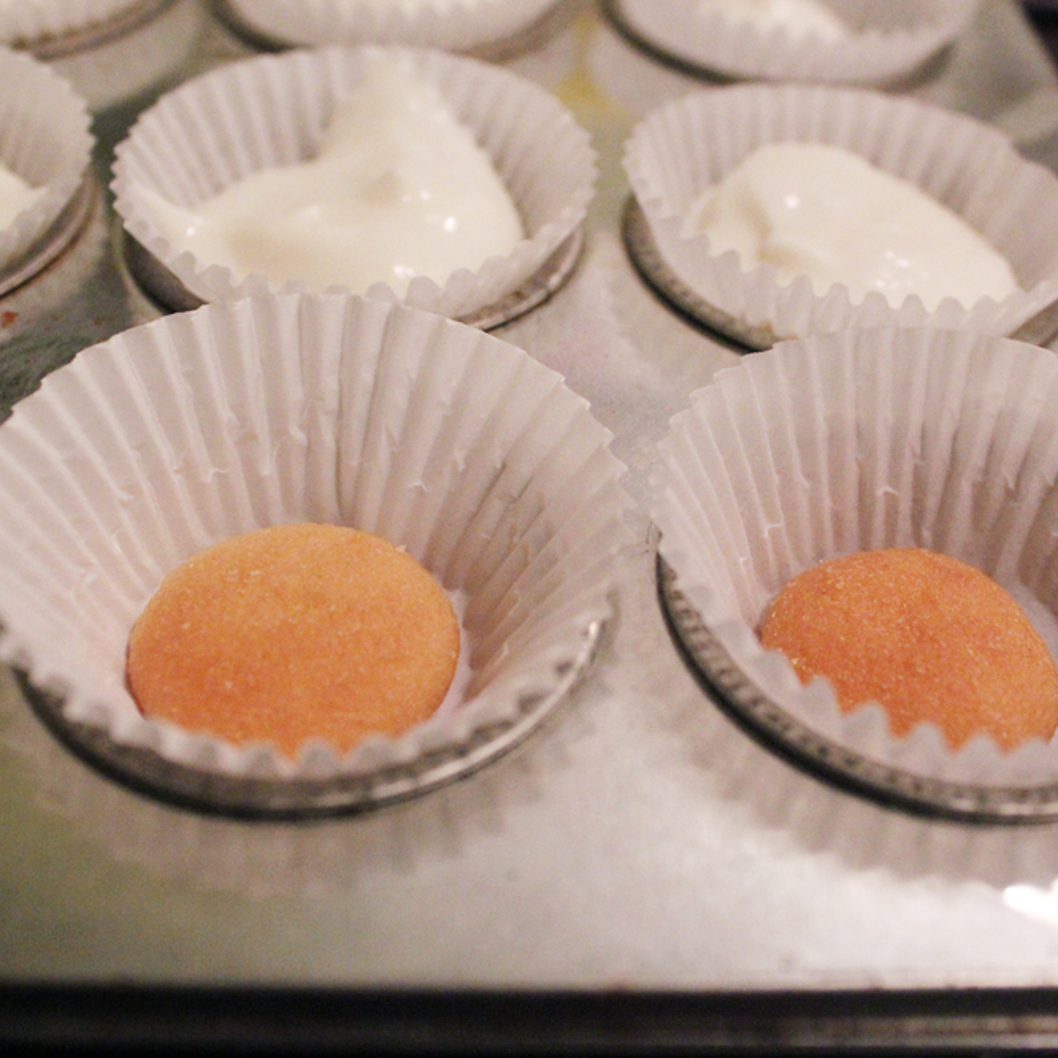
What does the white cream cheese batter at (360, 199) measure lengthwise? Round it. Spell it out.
Four centimetres.
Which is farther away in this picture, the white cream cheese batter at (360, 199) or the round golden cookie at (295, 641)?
The white cream cheese batter.
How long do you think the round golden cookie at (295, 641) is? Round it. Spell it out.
Four centimetres.
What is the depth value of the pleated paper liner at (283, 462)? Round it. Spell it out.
Twenty centimetres.
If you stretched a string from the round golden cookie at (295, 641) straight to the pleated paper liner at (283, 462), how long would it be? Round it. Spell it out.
Three centimetres.
